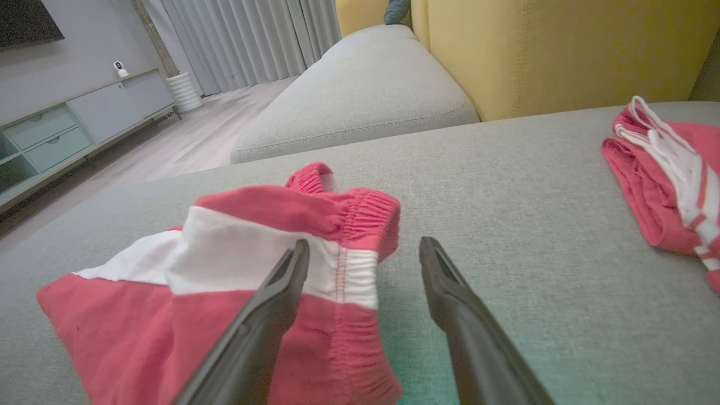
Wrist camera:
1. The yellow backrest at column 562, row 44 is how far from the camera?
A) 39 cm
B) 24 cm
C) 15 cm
A
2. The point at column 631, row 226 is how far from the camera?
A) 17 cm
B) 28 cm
A
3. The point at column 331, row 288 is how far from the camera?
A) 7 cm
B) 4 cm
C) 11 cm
C
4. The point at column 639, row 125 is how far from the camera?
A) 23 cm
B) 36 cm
A
